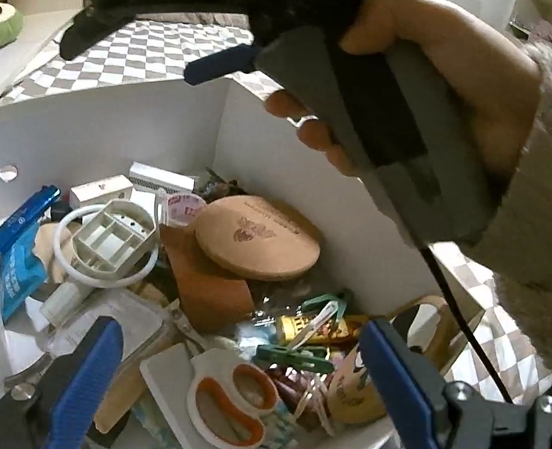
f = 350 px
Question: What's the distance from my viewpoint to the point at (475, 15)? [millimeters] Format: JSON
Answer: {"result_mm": 1340}

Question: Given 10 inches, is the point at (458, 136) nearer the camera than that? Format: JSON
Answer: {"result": true}

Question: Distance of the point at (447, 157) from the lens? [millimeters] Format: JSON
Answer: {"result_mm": 117}

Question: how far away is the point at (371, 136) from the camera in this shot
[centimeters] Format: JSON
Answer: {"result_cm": 12.6}

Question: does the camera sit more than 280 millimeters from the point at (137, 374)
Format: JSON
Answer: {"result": false}

